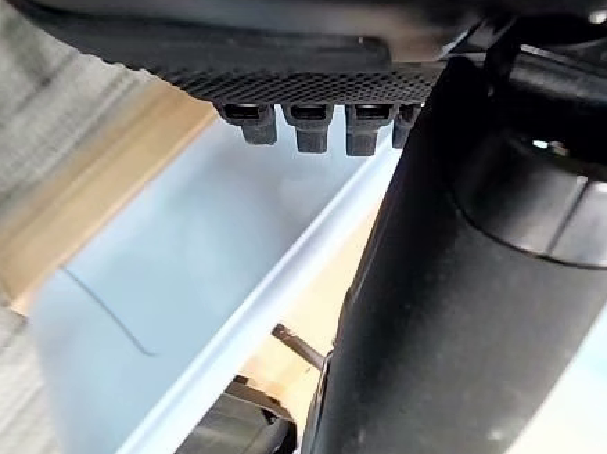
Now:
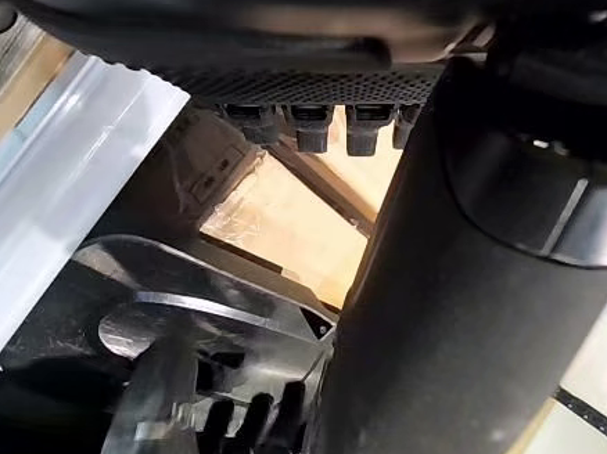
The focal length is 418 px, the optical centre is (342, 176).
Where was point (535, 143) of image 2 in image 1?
on the gripper
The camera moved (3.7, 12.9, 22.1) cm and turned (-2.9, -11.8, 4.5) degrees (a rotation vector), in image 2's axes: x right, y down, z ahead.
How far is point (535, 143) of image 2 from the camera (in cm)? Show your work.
In image 1: it moves with the camera, so can't triangulate
Depth by eye ≈ 5.7 cm
